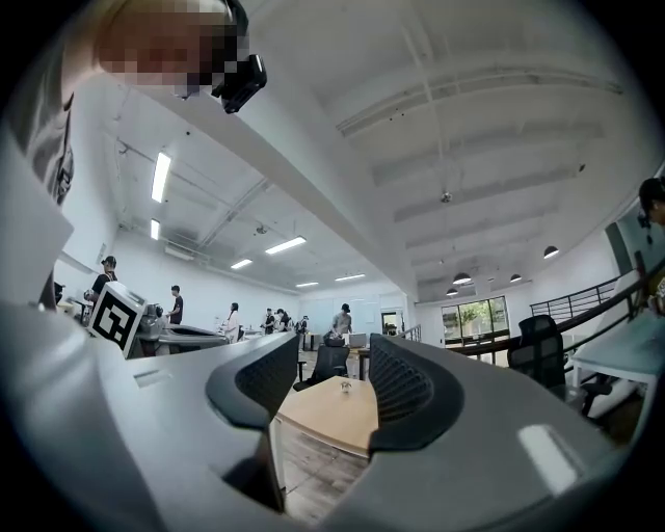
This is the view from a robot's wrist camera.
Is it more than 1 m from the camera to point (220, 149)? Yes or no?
Yes
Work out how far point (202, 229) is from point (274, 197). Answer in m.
2.77 m
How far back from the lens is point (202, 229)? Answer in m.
3.89 m
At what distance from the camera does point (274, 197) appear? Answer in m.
3.24 m
